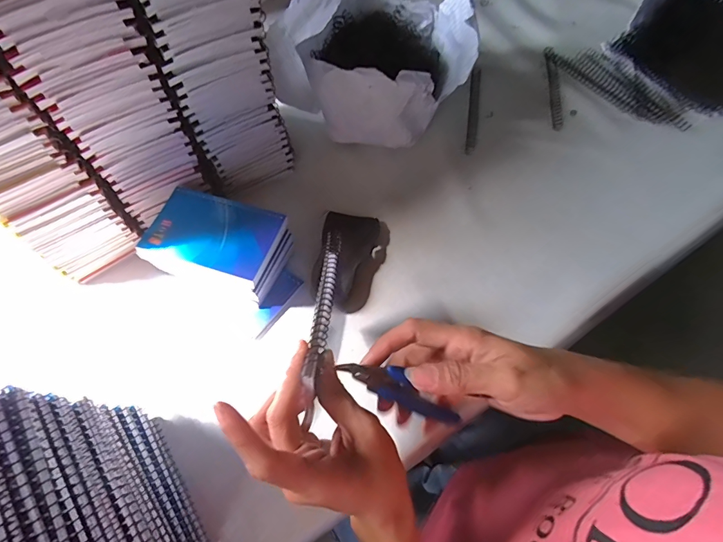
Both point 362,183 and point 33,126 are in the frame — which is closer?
point 33,126

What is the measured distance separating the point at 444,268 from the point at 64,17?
0.377 metres

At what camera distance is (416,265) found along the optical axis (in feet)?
1.447

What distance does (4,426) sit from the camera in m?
0.211

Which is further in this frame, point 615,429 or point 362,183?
point 362,183

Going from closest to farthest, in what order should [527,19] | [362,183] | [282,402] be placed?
[282,402]
[362,183]
[527,19]

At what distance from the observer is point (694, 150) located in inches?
20.09

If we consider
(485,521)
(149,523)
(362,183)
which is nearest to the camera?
(149,523)

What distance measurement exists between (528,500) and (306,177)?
1.353 ft

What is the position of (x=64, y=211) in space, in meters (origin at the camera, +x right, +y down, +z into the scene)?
(-0.279, -0.056, 0.375)

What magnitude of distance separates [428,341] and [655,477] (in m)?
0.162

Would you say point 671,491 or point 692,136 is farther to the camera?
point 692,136

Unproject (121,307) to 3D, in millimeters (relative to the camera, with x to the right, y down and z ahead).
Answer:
(-253, 38, 421)

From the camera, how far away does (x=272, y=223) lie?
0.406 meters

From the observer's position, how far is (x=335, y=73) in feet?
1.455

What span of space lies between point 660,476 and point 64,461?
1.176 ft

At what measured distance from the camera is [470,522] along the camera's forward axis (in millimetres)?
382

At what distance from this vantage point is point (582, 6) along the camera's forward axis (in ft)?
2.038

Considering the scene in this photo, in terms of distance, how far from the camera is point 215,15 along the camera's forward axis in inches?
12.87

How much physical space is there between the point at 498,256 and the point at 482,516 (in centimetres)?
25.6

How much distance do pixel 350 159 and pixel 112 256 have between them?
29.8 centimetres

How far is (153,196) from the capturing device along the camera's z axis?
0.431 m

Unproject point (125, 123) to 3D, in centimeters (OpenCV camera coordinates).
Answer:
(-20.9, -13.1, 35.6)
